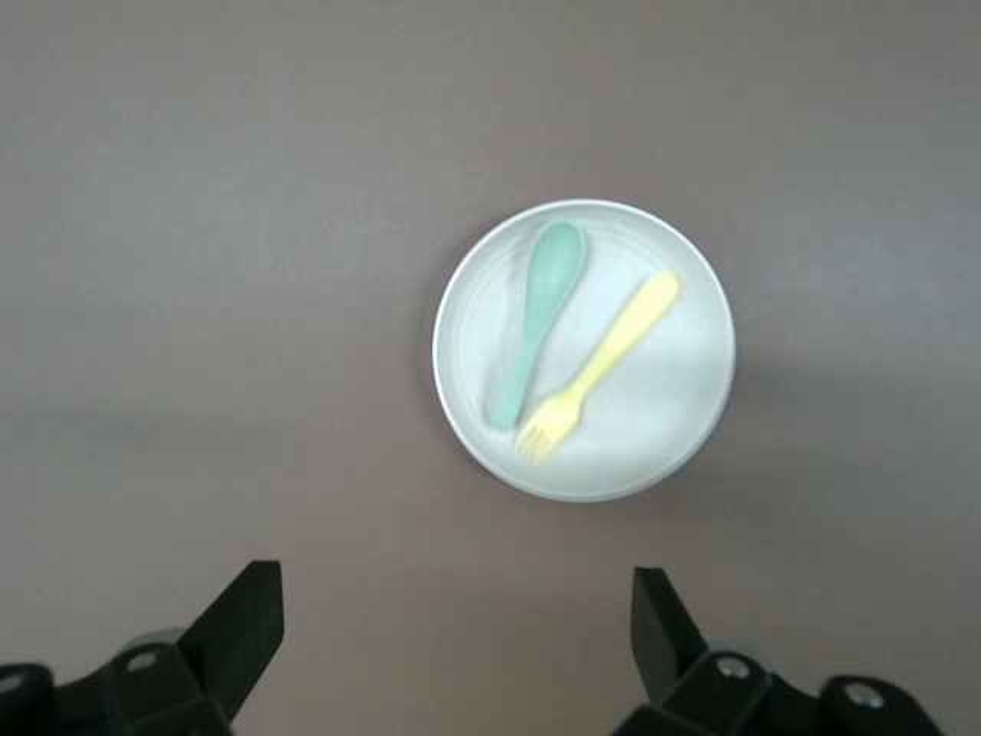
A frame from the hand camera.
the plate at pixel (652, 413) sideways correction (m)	0.120 right
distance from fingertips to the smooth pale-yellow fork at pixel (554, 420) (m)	0.255
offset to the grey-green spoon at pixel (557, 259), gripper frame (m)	0.051 right, 0.117 up and 0.239 forward
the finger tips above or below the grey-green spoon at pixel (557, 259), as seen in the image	below
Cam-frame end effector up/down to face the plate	up
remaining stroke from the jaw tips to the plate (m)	0.257
